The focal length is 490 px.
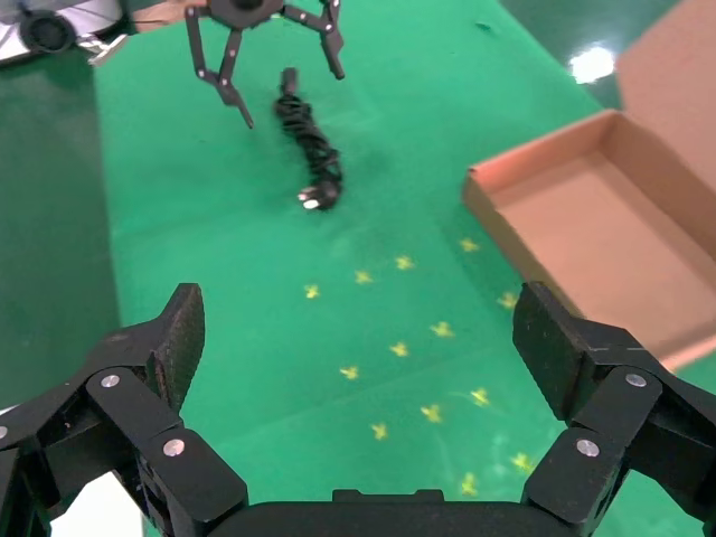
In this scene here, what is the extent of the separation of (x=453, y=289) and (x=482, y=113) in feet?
0.786

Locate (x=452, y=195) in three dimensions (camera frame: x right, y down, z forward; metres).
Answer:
(0.096, -0.075, 0.510)

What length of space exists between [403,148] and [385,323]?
0.215 m

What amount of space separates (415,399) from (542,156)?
0.905 feet

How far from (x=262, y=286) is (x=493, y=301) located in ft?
0.692

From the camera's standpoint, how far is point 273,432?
0.376 meters

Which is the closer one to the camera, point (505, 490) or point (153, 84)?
point (505, 490)

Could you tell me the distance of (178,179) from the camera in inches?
20.32

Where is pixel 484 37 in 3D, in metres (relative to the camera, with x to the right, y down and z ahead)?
(0.166, -0.305, 0.654)

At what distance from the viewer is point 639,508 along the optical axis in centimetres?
36.1

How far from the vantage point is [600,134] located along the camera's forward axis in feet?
1.687

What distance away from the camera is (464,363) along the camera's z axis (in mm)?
416

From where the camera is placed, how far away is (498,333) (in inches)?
16.97

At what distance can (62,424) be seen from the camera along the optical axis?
0.091 m

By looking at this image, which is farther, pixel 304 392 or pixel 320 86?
pixel 320 86

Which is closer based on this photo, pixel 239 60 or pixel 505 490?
pixel 505 490

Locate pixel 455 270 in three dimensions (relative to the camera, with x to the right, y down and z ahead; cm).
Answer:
(9.1, 0.2, 46.4)

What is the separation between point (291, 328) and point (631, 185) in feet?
1.218

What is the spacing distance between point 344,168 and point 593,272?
264 millimetres

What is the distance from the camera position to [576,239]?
47.5cm

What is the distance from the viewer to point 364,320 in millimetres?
432
